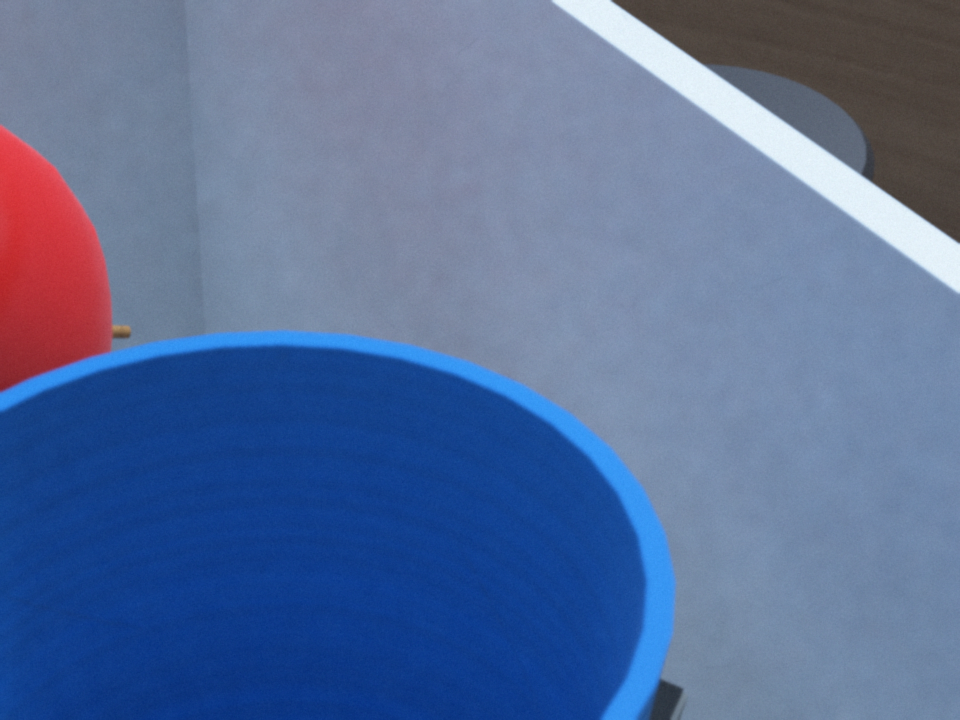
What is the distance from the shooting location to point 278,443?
27.3cm

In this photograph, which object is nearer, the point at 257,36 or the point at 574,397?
the point at 574,397

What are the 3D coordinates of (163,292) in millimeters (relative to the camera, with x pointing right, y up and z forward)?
(-79, 17, 543)

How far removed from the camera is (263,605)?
0.28 metres

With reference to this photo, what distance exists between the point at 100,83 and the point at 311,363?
248 mm

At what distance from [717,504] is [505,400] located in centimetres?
12.7

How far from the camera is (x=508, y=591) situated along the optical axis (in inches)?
10.55

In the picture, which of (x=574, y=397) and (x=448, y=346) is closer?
(x=574, y=397)

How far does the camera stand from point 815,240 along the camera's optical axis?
1.082 feet

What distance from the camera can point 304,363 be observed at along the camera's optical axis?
0.27m

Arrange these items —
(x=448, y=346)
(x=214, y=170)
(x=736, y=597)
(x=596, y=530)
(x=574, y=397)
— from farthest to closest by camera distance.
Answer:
(x=214, y=170) → (x=448, y=346) → (x=574, y=397) → (x=736, y=597) → (x=596, y=530)

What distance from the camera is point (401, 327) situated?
460 mm

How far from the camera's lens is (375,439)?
0.887ft

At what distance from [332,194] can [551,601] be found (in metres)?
0.22

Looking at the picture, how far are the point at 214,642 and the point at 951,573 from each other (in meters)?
0.12

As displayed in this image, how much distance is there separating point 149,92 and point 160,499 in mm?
250

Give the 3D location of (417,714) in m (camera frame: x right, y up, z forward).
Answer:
(-0.008, -0.047, 0.286)

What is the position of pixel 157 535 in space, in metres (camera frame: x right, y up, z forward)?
(-0.041, -0.022, 0.275)

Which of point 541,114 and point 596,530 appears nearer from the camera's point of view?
point 596,530

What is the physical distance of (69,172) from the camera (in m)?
0.51

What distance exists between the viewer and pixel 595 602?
0.823 ft

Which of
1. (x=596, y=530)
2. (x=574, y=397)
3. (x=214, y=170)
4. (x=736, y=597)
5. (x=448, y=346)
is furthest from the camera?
(x=214, y=170)

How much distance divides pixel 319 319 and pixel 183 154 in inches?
2.37
